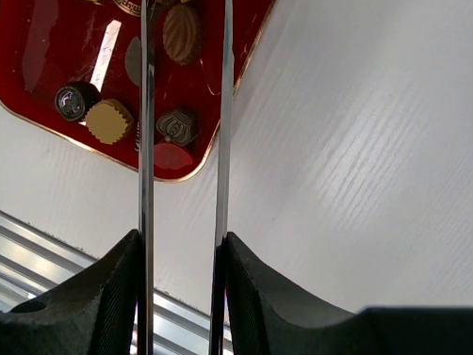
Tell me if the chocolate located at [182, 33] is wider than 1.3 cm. Yes
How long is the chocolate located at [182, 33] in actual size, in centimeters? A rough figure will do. 3 cm or so.
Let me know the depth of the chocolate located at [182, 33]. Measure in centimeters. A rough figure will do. The camera is 22 cm from the chocolate located at [182, 33].
